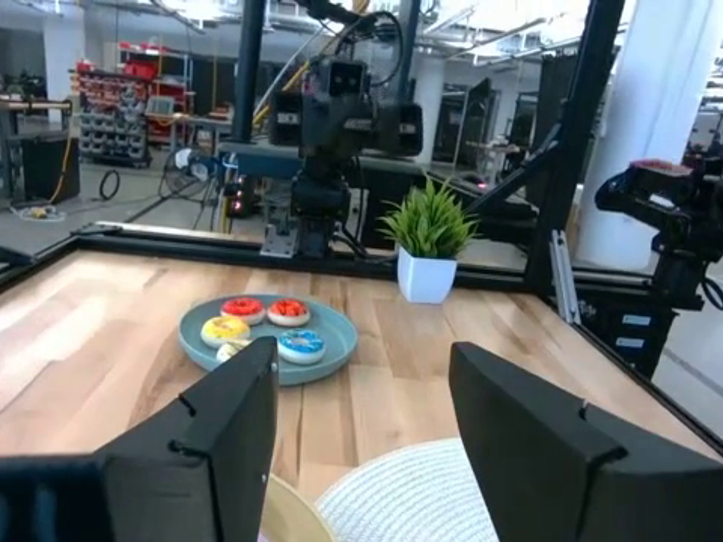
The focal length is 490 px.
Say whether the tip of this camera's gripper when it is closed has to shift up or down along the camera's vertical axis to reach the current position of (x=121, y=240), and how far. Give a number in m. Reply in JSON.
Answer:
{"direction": "up", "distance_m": 0.064}

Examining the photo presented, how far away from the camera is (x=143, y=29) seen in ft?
13.029

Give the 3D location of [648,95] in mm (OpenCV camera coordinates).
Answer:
(1591, -977, 2823)

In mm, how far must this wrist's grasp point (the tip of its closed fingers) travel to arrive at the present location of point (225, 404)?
45

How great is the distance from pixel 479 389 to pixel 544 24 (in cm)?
437.1

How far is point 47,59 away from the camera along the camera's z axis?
12.720 feet

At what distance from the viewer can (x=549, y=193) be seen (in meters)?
0.738

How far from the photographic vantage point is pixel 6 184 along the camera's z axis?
3.114 meters

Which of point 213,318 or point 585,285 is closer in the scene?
point 213,318

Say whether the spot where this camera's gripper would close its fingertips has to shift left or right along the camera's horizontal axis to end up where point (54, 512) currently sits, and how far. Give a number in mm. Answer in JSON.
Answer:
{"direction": "left", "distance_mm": 24}

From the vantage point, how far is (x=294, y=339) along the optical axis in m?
0.460

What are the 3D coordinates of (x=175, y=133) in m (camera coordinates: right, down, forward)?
(-1.587, -1.173, 4.045)

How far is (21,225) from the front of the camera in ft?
8.845

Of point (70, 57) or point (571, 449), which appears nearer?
point (571, 449)

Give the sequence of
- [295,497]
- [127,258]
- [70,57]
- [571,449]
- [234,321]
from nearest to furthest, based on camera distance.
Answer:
[571,449]
[295,497]
[234,321]
[127,258]
[70,57]

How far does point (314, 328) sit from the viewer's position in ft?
1.701

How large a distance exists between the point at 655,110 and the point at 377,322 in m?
2.907

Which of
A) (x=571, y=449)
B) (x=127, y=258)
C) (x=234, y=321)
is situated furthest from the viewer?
(x=127, y=258)

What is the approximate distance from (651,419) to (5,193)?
386.5cm

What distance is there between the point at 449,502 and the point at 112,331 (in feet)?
1.132

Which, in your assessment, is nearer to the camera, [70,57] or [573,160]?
[573,160]

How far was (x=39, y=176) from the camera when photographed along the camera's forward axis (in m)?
3.252

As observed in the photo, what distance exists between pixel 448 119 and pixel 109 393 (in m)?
4.061

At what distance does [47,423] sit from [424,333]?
37.5cm

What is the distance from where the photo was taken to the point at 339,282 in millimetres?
685

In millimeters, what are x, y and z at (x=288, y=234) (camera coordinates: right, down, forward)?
(-109, -54, 716)

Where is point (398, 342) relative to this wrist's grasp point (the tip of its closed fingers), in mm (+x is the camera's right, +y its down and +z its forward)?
(36, 57, 421)
